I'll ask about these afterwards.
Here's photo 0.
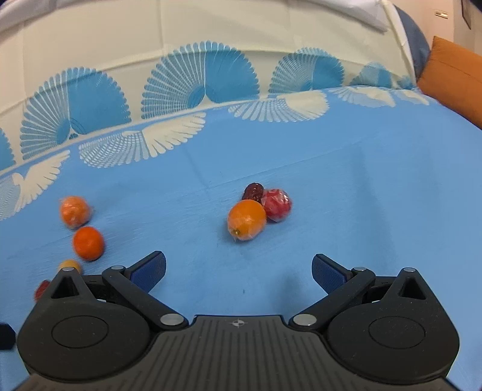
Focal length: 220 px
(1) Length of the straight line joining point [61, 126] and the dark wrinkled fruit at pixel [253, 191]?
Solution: approx. 0.423 m
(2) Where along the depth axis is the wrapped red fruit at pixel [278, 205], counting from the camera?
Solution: approx. 0.209 m
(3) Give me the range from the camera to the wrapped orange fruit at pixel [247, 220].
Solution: approx. 0.194 m
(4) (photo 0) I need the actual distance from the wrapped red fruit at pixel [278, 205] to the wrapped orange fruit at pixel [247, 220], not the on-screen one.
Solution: approx. 0.035 m
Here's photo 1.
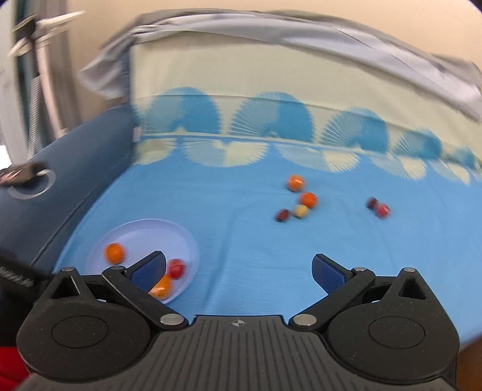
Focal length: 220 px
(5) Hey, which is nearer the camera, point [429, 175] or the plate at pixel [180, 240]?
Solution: the plate at pixel [180, 240]
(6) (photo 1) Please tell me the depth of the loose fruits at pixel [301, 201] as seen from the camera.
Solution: approx. 0.472 m
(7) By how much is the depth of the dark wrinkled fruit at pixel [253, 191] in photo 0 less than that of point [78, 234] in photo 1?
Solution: 0.150 m
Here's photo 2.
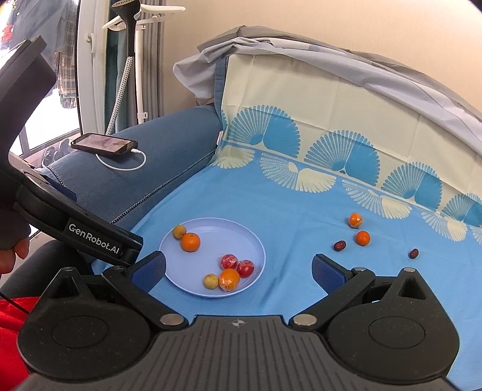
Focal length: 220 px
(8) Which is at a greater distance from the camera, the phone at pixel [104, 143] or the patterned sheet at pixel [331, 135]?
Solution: the patterned sheet
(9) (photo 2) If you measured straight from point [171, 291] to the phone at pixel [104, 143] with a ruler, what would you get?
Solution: approx. 0.341 m
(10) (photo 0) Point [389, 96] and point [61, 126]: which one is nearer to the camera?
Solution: point [61, 126]
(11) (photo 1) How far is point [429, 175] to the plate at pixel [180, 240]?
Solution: approx. 0.806 m
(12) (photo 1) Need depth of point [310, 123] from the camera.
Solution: approx. 0.670 m
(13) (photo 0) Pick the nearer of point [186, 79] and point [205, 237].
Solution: point [205, 237]
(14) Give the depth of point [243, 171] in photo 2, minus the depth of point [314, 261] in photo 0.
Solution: 0.613 m
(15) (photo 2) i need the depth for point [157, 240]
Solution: approx. 0.438 m
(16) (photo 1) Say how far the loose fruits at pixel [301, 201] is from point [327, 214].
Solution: approx. 0.063 m
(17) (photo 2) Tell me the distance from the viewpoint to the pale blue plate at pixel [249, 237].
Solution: approx. 0.456 m
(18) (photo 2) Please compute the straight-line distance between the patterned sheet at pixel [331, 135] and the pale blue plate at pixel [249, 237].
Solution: approx. 0.477 m
